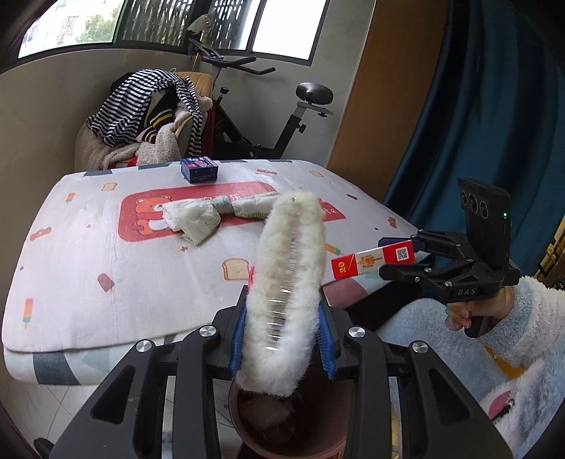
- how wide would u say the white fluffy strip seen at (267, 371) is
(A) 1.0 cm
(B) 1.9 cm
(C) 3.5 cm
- C
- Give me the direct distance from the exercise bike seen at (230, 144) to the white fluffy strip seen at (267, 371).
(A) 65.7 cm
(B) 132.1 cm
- B
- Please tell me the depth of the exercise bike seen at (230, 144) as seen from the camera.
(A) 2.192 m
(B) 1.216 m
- B
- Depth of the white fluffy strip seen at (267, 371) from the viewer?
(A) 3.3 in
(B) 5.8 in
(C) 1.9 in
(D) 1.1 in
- A
